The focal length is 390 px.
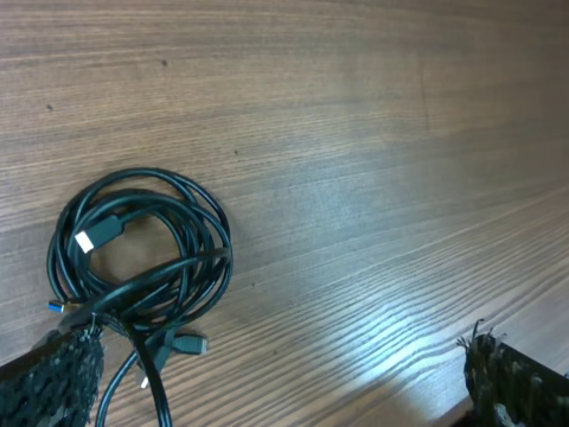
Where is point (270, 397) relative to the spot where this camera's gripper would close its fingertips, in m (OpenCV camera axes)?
(-0.013, 0.131, 0.248)

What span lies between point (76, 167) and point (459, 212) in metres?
0.413

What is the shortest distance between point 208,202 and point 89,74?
4.96 inches

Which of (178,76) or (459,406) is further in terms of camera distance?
(459,406)

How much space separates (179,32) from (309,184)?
0.170m

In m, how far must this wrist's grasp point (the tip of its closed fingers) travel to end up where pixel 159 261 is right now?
0.226

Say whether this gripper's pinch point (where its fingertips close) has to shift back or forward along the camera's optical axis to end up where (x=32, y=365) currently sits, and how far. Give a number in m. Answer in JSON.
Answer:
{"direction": "back", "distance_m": 0.025}

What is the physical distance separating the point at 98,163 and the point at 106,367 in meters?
0.148

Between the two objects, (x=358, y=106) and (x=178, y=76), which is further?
(x=358, y=106)

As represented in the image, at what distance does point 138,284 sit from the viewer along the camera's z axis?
0.878ft

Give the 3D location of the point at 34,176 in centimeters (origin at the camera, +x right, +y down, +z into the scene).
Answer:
(-16.9, -2.5, 26.1)

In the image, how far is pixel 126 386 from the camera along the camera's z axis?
0.939ft

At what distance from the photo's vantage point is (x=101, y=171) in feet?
0.919

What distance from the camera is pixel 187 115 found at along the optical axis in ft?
1.021

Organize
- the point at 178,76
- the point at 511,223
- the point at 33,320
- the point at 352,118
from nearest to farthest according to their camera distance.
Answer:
1. the point at 33,320
2. the point at 178,76
3. the point at 352,118
4. the point at 511,223

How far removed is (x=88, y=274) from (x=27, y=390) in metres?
0.216

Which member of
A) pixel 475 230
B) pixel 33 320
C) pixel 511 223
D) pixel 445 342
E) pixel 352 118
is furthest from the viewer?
pixel 511 223

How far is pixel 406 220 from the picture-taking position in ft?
1.396

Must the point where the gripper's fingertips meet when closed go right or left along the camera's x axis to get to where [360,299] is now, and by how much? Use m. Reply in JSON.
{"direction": "right", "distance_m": 0.078}

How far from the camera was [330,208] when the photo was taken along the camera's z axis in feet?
1.234

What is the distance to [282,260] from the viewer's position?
0.351 meters

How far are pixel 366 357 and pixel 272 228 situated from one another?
6.88 inches

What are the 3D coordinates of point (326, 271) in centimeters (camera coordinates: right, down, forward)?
(4.1, 5.6, 37.4)

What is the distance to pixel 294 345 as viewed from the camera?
1.167 ft

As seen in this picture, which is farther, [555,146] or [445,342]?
[555,146]

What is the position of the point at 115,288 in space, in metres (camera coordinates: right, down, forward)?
(-0.114, 0.051, 0.261)

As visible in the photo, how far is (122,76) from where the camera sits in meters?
0.288
